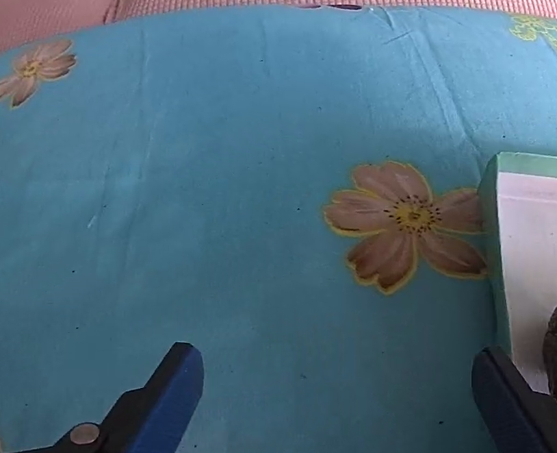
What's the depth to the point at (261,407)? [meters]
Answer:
Looks like 0.152 meters.
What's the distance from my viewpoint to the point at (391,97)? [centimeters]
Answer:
24.1 centimeters or so.
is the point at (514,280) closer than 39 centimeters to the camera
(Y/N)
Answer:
Y
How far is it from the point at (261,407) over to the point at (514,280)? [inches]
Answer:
They're about 4.9 inches apart.
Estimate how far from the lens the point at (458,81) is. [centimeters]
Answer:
I'd say 24.6 centimeters.
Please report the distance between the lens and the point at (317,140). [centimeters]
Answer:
I'd estimate 22.6 centimeters.
